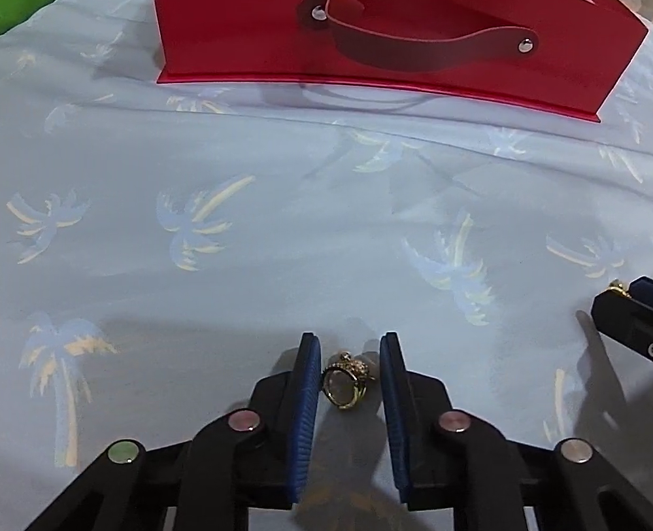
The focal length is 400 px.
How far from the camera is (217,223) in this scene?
0.520 ft

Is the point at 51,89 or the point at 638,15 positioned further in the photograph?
the point at 638,15

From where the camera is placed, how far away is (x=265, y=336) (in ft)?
0.44

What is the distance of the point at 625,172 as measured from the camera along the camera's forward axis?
8.39 inches

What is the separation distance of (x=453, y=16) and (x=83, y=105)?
0.23 metres

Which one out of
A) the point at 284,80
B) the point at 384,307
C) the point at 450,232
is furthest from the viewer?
the point at 284,80

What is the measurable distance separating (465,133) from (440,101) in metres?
0.04

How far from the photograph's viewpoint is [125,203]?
0.16m

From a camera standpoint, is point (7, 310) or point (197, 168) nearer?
point (7, 310)

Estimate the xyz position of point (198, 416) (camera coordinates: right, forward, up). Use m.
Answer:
(-0.040, 0.116, -0.048)

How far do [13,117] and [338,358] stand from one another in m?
0.25

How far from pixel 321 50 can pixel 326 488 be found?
218 mm

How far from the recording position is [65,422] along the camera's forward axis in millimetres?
107

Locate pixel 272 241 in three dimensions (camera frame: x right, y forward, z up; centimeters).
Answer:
(-2.1, 15.6, 0.9)

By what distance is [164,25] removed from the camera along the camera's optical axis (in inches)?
7.41

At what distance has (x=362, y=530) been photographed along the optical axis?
101mm

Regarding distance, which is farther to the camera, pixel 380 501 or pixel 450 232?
pixel 450 232

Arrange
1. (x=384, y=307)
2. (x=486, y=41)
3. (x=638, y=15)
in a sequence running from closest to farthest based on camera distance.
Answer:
(x=384, y=307), (x=486, y=41), (x=638, y=15)

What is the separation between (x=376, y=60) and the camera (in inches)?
7.40

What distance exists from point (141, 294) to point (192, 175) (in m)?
0.06

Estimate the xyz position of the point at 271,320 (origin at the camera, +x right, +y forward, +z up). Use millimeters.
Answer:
(-19, 137, -19)

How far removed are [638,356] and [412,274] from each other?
114 mm

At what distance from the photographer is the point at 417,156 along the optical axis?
0.621ft
